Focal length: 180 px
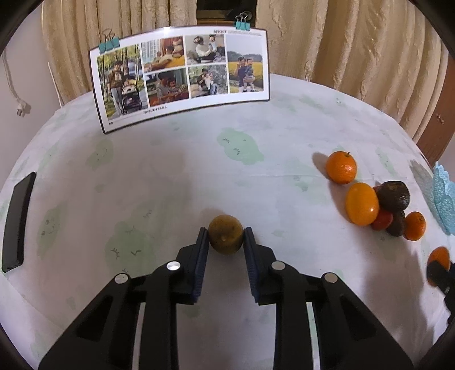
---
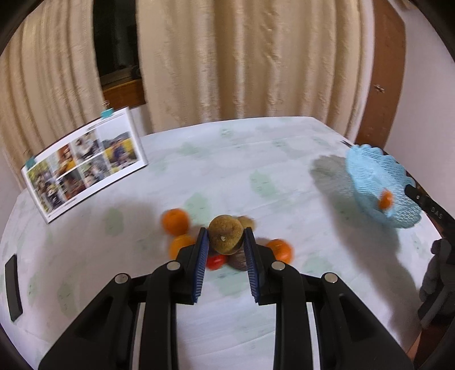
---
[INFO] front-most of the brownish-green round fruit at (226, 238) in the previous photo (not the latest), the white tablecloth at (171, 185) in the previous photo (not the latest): the brownish-green round fruit
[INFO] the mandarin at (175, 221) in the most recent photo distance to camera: 23 cm
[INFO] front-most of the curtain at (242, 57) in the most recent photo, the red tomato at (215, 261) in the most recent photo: the red tomato
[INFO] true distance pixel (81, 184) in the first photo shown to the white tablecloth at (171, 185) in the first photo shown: 12 cm
